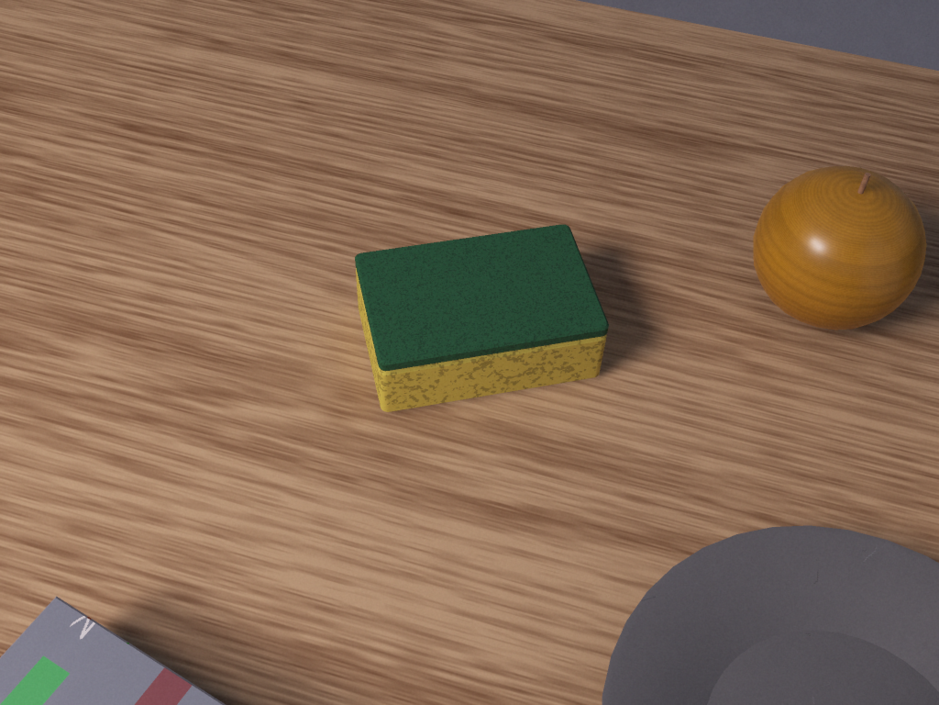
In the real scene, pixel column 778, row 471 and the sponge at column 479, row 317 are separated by 143 mm, point to point.
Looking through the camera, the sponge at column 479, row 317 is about 475 mm away.
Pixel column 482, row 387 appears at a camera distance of 487 mm.
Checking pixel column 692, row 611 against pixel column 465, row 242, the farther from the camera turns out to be pixel column 465, row 242.
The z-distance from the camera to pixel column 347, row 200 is 569 mm.
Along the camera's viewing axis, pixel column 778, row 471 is 474 mm out.
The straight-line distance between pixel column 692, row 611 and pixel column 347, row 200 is 272 mm.
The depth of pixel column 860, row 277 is 476 mm.
